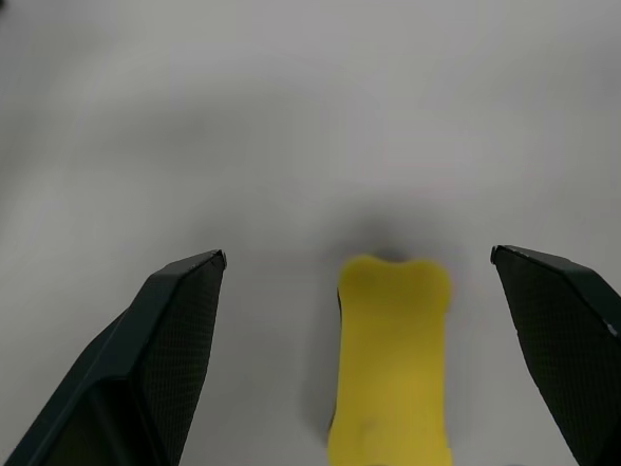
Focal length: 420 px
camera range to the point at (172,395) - 7.0 cm
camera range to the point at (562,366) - 7.5 cm
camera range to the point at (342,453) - 12.1 cm
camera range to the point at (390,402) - 12.3 cm
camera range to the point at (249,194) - 16.2 cm
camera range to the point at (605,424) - 6.5 cm
